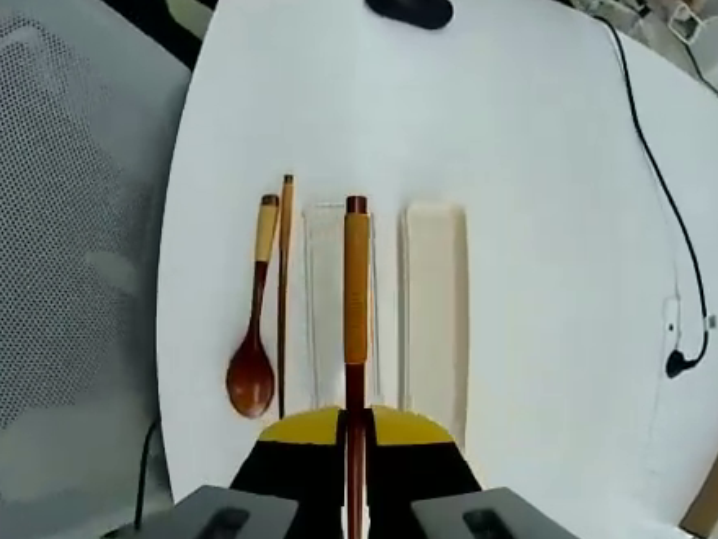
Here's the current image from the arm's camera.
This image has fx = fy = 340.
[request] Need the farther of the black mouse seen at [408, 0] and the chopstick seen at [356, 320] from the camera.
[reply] The black mouse.
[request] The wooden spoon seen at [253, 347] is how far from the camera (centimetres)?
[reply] 25.5 centimetres or so.
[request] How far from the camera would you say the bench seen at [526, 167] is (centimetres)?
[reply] Roughly 30.3 centimetres.
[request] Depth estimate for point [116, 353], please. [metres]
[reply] About 0.253 metres from the camera.
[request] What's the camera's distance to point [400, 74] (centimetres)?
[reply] Maybe 29.9 centimetres.
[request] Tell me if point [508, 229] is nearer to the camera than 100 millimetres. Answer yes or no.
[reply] No
